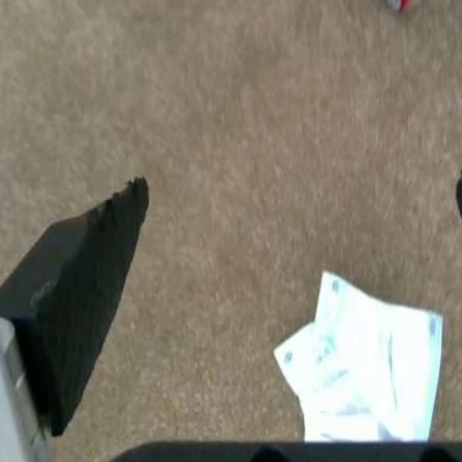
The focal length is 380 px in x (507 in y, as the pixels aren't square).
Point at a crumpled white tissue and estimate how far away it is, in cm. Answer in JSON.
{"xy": [364, 370], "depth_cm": 25.9}
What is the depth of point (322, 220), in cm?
30.6
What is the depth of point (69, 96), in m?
0.347
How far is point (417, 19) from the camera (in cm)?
34.0
